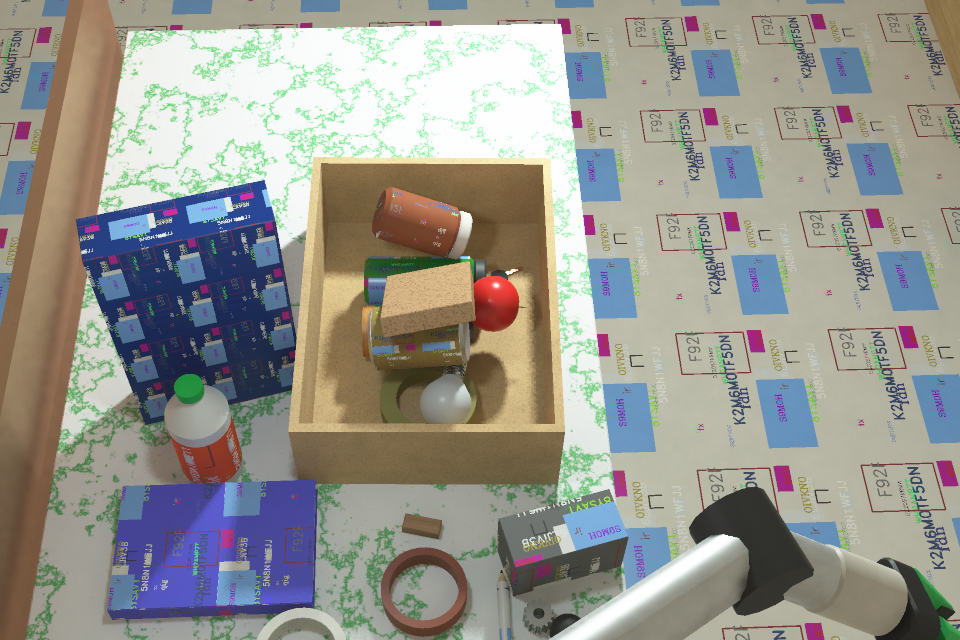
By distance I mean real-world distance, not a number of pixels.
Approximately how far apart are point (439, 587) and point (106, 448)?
16.95 inches

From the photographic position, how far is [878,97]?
305.8 cm

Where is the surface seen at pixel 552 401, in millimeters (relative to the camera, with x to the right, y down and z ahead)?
(81, 92, 1438)

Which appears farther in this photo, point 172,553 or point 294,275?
point 294,275

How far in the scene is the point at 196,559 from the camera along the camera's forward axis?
1.40 m

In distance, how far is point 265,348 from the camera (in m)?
1.47

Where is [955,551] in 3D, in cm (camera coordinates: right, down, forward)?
(88.3, 43.0, 237.8)

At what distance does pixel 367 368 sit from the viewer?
1.57 metres

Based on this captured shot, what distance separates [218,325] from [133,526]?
0.798ft

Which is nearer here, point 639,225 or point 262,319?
point 262,319

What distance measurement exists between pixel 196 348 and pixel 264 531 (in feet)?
0.71

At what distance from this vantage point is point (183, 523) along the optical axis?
1425 mm

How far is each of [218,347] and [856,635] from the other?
1383mm

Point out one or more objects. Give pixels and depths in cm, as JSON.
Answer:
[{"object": "gear", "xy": [541, 611], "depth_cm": 138.6}]

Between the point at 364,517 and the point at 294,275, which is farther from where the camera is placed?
the point at 294,275

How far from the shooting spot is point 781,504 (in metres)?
2.43

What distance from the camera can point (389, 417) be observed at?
4.943 feet

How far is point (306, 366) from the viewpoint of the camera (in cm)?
146.3
